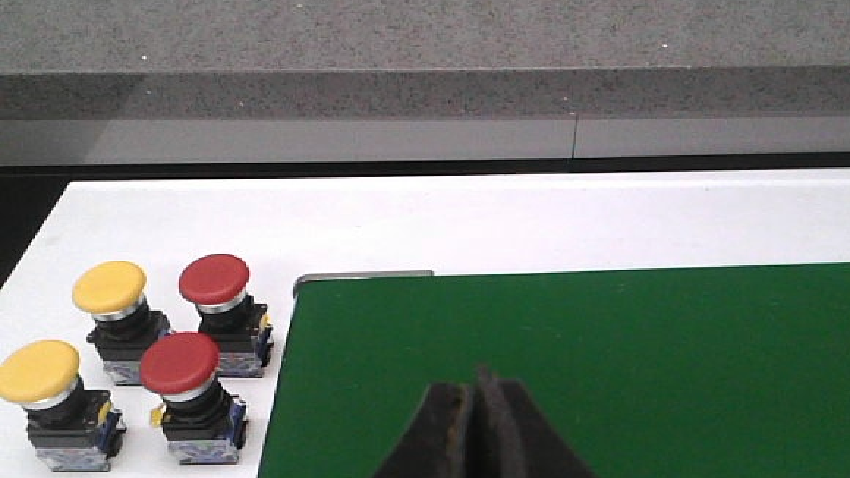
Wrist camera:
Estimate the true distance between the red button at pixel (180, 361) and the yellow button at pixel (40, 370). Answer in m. Roughly 0.067 m
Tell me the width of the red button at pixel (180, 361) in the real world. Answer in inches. Roughly 1.4 in
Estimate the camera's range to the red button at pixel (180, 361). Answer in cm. Roughly 35.7 cm
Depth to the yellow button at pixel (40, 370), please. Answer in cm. Roughly 35.4 cm
